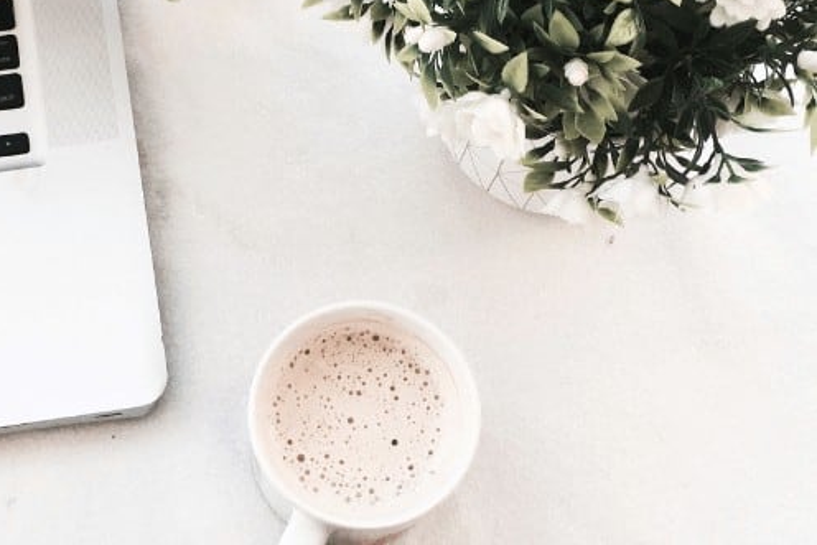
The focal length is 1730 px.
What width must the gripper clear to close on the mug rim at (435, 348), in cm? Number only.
9.4
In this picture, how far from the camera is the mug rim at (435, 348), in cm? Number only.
71.0
